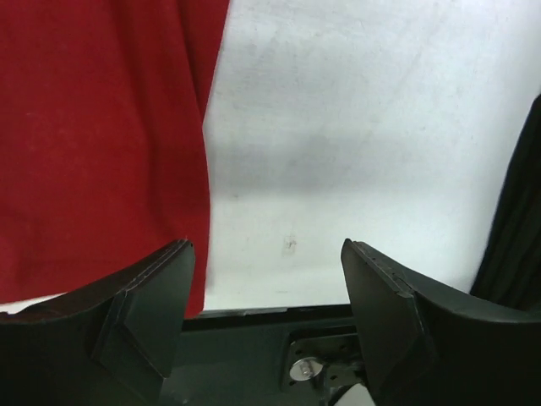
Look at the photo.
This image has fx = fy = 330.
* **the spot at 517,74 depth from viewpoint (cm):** 21.0
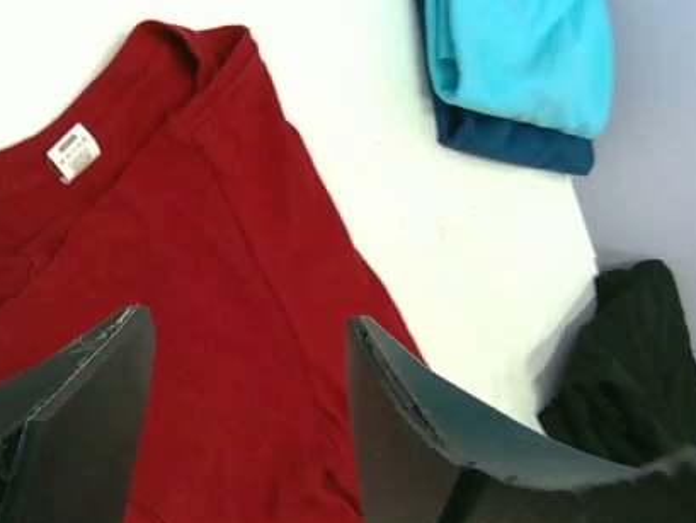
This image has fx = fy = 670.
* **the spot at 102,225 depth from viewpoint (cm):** 31.6
